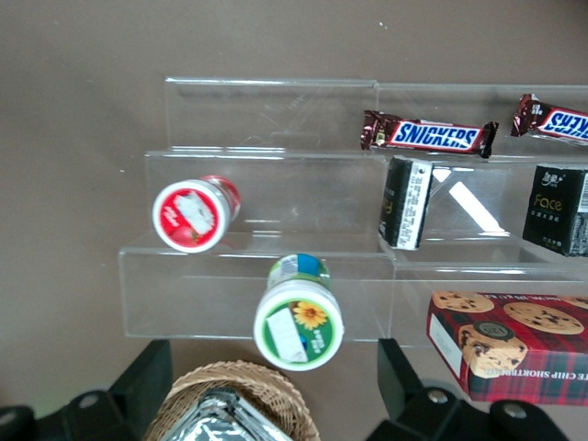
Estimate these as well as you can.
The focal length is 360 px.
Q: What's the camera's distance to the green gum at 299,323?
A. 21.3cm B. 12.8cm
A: A.
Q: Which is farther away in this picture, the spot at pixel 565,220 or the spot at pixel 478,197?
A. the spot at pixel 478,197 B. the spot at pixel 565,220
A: A.
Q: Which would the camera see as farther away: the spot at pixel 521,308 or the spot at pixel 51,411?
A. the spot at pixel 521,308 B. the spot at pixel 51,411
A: B.
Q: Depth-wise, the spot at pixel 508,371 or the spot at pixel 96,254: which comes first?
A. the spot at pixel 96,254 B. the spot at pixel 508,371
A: B.
